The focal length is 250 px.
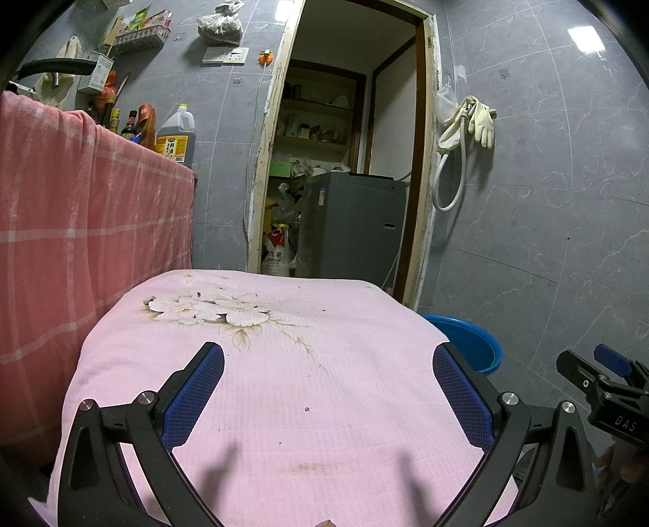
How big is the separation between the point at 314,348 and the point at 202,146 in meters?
0.808

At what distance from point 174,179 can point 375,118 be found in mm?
1891

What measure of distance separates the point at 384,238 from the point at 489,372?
112.2 cm

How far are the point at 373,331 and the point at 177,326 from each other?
228mm

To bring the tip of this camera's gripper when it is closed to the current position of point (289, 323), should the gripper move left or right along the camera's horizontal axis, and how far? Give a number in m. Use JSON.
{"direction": "left", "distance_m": 0.042}

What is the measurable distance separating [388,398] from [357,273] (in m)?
1.236

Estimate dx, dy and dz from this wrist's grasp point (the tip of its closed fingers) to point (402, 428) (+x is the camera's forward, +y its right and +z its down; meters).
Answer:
(0.018, 0.055, 0.077)

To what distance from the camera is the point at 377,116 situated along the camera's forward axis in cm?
176.7

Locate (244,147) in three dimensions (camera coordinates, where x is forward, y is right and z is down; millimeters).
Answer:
(755, -286, -437)

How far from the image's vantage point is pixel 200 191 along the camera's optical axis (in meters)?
0.745

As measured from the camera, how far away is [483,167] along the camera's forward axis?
2.635 feet

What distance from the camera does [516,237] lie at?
0.677 meters

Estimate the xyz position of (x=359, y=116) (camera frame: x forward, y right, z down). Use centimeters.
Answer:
(193.2, 29.7, -142.3)

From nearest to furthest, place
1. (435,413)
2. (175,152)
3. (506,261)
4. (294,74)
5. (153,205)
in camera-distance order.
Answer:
1. (435,413)
2. (153,205)
3. (175,152)
4. (506,261)
5. (294,74)

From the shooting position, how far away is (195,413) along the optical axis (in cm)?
7.1

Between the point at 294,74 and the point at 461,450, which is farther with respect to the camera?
the point at 294,74

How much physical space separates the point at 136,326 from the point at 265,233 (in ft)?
5.244

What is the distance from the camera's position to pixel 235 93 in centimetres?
67.8

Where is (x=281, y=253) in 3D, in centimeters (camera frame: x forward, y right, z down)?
(179.3, -32.6, -14.0)

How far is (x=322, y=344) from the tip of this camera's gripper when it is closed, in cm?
12.0

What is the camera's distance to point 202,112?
2.177ft

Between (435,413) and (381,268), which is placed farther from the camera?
(381,268)

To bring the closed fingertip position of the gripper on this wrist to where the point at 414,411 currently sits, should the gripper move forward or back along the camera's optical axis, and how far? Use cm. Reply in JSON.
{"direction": "forward", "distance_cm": 3.6}

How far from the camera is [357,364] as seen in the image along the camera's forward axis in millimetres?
224

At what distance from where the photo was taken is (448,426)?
14.7 centimetres

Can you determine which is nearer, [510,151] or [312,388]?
[312,388]

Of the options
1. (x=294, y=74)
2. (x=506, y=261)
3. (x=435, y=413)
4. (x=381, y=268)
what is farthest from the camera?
(x=294, y=74)
